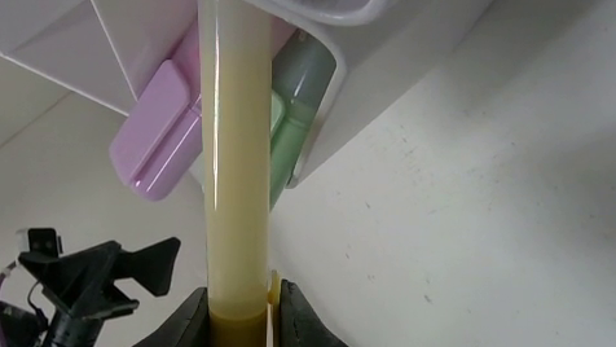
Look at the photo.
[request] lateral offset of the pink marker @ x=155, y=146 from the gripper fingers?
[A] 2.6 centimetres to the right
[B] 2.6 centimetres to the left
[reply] B
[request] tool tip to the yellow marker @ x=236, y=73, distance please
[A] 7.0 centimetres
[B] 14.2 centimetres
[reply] A
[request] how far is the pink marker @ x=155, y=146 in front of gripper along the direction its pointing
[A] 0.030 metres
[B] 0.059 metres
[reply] A
